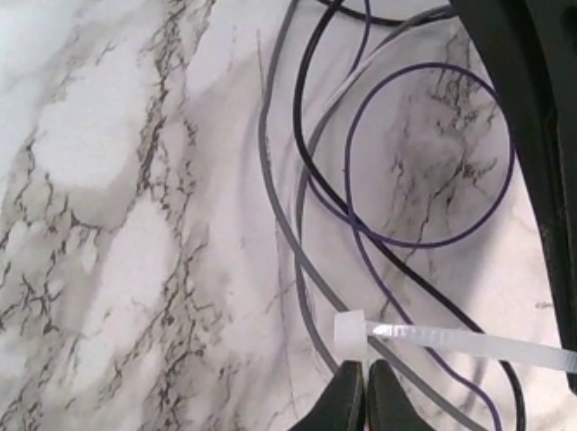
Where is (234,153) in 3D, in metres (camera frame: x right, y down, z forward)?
(-0.020, -0.024, 0.272)

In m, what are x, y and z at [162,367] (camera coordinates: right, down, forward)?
(-0.044, 0.054, 0.242)

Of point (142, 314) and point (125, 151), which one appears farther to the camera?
point (125, 151)

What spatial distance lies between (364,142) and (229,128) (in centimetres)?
5.4

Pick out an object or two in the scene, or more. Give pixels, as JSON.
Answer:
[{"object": "wires", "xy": [349, 158]}, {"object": "white zip tie", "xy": [466, 347]}]

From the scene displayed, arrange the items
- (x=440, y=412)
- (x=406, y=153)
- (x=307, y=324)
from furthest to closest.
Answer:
(x=406, y=153), (x=307, y=324), (x=440, y=412)

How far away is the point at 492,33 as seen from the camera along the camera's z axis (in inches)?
5.31

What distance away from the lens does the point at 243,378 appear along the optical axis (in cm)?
23.6

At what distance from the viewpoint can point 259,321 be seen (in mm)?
243

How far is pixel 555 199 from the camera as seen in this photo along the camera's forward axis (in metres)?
0.133

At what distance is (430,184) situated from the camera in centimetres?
25.4

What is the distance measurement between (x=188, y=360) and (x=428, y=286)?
8.9cm

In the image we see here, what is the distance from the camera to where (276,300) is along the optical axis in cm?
24.5

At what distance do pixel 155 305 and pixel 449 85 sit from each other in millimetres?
141

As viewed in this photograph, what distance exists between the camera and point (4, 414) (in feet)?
0.803

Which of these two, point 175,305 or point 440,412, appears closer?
point 440,412

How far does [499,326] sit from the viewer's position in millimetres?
228

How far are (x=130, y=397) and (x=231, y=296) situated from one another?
0.161 feet
